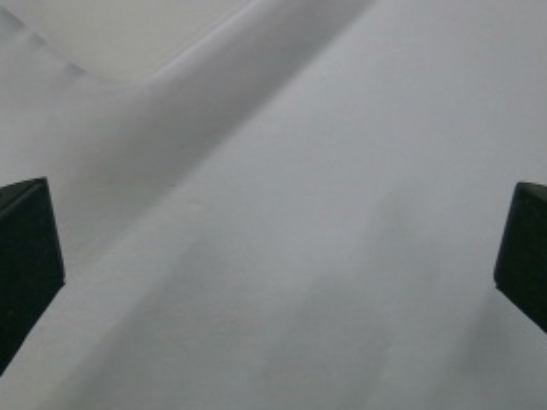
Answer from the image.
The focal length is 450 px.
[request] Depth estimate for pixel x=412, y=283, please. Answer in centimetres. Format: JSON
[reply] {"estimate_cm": 13}
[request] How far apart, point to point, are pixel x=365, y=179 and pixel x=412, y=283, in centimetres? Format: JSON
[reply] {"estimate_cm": 4}
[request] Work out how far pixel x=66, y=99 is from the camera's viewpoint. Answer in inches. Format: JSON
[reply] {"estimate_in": 6}
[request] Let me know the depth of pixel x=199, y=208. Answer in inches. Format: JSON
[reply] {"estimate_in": 5}
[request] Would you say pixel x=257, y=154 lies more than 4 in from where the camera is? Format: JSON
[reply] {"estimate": true}
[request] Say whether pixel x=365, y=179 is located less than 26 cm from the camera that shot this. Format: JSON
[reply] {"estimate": true}
